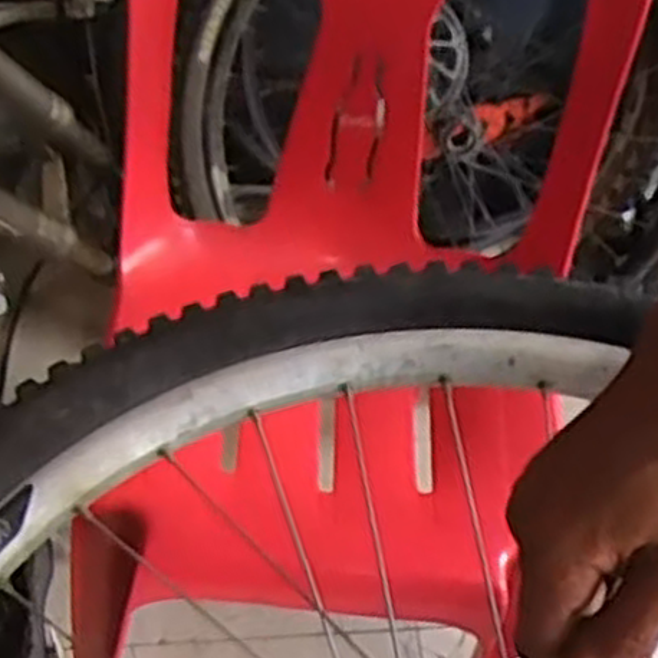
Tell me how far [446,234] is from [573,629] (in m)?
1.160

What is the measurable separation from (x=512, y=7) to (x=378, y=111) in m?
0.491

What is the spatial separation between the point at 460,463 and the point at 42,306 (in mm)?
765

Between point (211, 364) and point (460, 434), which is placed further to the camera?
point (460, 434)

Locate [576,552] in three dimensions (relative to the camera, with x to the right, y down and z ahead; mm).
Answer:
(89, 81, 368)

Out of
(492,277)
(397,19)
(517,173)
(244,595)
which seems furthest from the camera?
(517,173)

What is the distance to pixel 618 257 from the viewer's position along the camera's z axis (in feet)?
4.737

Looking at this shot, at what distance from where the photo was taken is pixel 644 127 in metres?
1.295

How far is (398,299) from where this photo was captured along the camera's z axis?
579 millimetres

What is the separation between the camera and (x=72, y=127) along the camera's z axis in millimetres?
1117

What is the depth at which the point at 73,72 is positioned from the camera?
1.355 meters

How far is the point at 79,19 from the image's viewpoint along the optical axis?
1395mm

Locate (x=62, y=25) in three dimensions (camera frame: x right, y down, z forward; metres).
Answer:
(-0.344, -0.389, 1.348)

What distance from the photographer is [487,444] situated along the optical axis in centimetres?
80.3

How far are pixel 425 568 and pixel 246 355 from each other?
277 mm

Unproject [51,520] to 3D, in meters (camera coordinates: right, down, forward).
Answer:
(-0.140, 0.096, 0.501)

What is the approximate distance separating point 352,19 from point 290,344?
0.389 meters

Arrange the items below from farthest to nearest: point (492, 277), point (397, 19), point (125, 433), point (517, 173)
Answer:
point (517, 173)
point (397, 19)
point (492, 277)
point (125, 433)

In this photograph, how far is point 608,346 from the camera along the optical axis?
1.858ft

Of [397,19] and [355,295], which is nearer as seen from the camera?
[355,295]

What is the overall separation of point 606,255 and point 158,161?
752 millimetres

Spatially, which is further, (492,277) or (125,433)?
(492,277)

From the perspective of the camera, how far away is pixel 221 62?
3.900 ft
